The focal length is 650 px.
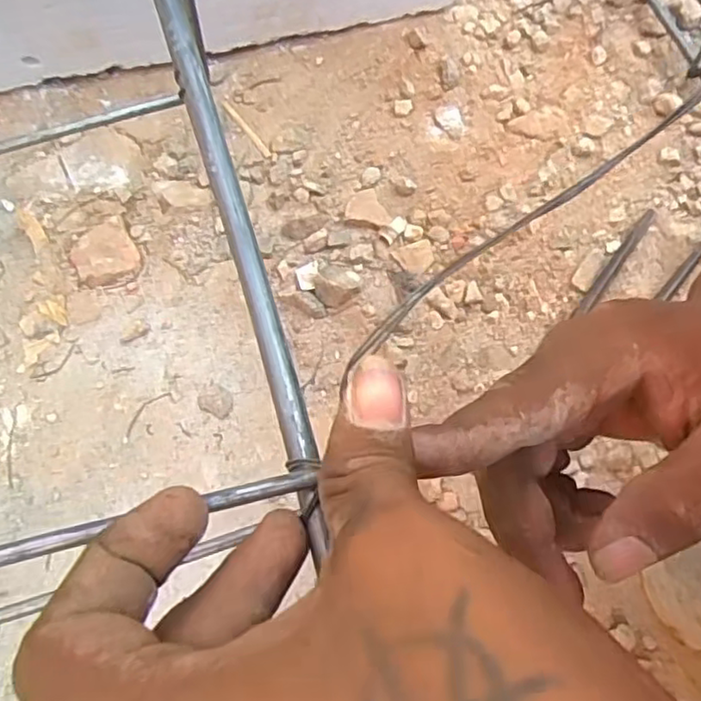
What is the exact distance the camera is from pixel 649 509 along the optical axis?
17.0 cm

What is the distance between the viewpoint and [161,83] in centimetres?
56.6

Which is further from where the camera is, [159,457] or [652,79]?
[652,79]

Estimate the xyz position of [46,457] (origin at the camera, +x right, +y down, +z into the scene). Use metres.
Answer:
(-0.200, 0.070, 0.429)

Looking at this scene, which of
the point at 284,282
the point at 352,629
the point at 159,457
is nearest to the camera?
the point at 352,629

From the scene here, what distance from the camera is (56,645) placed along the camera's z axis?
11.5cm

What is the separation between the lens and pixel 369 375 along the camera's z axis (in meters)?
0.15

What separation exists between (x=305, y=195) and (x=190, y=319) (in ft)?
0.45

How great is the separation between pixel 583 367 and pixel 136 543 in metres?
0.12

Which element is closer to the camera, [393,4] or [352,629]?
[352,629]

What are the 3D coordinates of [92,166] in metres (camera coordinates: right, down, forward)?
(-0.203, -0.145, 0.515)

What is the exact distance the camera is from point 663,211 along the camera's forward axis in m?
0.51

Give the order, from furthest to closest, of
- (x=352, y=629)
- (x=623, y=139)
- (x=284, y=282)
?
(x=623, y=139) → (x=284, y=282) → (x=352, y=629)

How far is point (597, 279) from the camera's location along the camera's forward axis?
48.2cm

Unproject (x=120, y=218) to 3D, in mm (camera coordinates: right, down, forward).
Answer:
(-177, -101, 502)

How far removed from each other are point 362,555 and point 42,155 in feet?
1.70

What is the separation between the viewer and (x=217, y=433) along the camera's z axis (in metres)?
0.44

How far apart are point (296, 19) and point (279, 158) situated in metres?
0.13

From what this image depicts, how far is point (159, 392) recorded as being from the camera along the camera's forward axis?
448 mm

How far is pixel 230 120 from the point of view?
54.8cm

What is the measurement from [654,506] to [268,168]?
16.98 inches

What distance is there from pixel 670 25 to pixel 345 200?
349 mm

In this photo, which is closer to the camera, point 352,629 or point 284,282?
point 352,629
